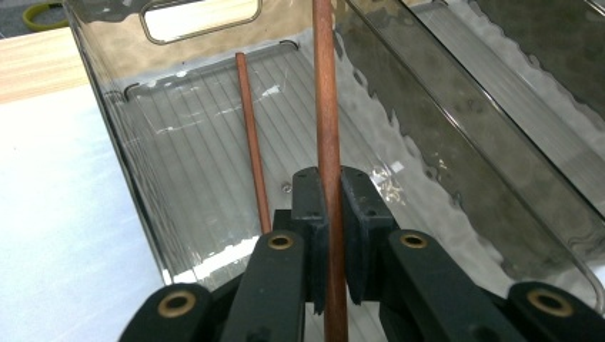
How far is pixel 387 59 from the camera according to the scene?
18.7cm

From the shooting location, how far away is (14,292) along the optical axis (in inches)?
6.58

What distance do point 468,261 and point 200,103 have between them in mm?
215

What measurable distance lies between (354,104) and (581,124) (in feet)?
0.675

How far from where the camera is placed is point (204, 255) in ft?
0.608

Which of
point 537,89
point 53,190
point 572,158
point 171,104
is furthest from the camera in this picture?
point 537,89

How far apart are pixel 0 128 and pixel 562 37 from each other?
1.430 feet

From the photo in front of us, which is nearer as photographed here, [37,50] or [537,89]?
[37,50]

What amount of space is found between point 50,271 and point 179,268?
0.236 feet

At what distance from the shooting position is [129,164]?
132mm

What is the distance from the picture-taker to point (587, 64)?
250 mm

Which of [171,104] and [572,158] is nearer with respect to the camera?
[171,104]

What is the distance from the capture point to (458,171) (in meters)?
0.170

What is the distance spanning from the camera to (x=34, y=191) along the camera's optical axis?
194 millimetres

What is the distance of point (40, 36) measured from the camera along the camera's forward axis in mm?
258

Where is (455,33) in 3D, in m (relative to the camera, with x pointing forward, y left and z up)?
(0.316, -0.158, 0.142)

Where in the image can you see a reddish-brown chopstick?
(326, 86)

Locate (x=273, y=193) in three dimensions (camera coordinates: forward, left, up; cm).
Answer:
(20.9, 2.0, -1.5)
